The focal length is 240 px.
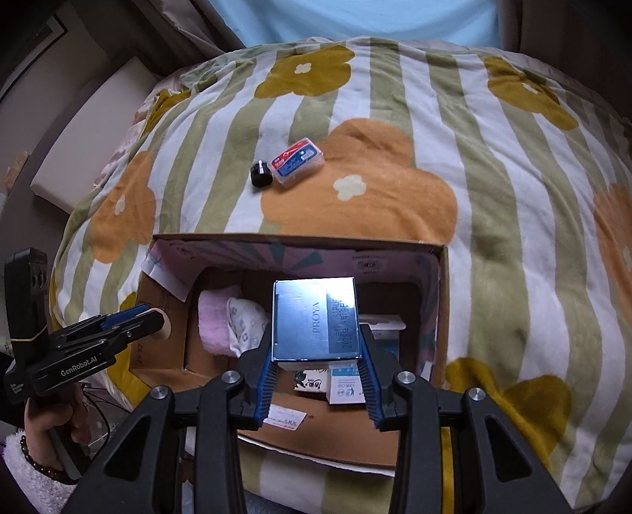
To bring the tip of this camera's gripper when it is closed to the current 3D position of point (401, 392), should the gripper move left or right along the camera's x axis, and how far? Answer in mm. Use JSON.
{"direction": "right", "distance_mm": 27}

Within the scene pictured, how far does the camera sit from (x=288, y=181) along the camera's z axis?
34.2 cm

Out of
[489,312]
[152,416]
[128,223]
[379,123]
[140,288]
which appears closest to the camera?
[152,416]

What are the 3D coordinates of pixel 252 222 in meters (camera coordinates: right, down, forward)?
(-0.093, -0.067, 0.338)

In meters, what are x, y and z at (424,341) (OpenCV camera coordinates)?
(0.093, 0.062, 0.189)

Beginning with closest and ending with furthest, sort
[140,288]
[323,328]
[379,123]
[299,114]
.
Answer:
[323,328] < [140,288] < [379,123] < [299,114]

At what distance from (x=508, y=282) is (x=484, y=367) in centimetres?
9.6

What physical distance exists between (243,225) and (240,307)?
14.7 cm

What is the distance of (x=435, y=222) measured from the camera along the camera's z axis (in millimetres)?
255

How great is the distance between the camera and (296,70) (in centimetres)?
45.4

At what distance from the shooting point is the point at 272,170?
347 mm

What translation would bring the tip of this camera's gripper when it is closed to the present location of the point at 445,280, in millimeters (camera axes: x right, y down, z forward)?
(88, -29, 22)

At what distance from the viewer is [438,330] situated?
147 mm

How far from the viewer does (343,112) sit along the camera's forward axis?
0.361 m

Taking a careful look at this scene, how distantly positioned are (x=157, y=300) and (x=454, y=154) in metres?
0.446

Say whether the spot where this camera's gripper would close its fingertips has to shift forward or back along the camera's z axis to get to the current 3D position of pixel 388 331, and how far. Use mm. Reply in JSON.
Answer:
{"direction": "forward", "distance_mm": 82}

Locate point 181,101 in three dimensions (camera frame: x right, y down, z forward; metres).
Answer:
(-0.402, -0.499, 0.510)

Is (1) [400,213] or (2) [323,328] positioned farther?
(1) [400,213]

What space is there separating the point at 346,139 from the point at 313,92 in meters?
0.190

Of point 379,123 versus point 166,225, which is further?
point 166,225

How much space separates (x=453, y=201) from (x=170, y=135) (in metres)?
0.597

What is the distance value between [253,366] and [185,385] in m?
0.205

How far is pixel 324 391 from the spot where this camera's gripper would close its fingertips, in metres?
0.128

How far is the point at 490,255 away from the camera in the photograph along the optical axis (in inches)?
8.84

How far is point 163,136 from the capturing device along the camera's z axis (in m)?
0.436

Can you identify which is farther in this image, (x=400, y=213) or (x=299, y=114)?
(x=299, y=114)

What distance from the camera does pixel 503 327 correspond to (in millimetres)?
188
